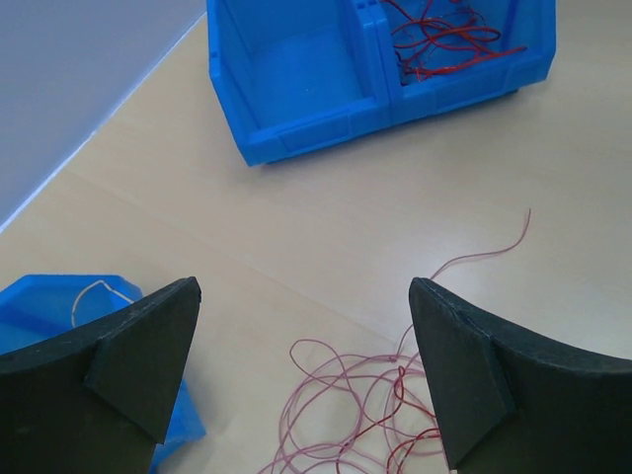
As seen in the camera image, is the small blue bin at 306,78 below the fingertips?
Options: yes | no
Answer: no
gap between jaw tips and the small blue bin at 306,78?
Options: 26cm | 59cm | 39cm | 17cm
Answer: 39cm
